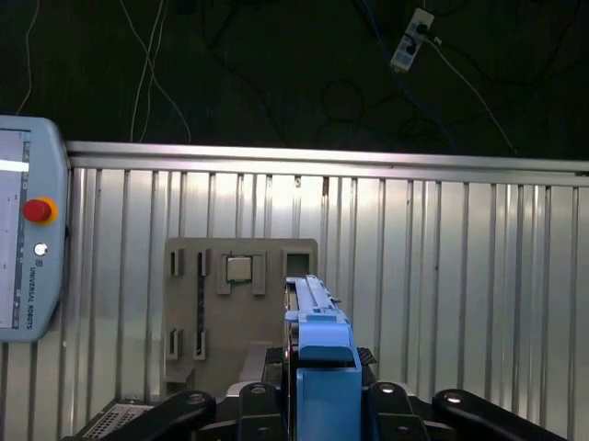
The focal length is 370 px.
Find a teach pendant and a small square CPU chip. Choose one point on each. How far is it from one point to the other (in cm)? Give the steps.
Teach pendant: at (23, 266), depth ≈ 47.4 cm
Small square CPU chip: at (238, 268), depth ≈ 49.4 cm
Offset in the image plane ≈ 28.1 cm
Depth offset = 49.4 - 47.4 = 2.0 cm
Straight-line distance = √(offset in the image plane² + depth offset²) = √(28.1² + 2.0²) = 28.2 cm
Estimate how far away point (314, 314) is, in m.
0.138
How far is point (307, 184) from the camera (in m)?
0.517
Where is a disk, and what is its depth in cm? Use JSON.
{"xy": [325, 371], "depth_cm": 11.7}
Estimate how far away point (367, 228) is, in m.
0.518
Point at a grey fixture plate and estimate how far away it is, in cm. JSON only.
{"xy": [238, 322], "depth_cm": 50.0}
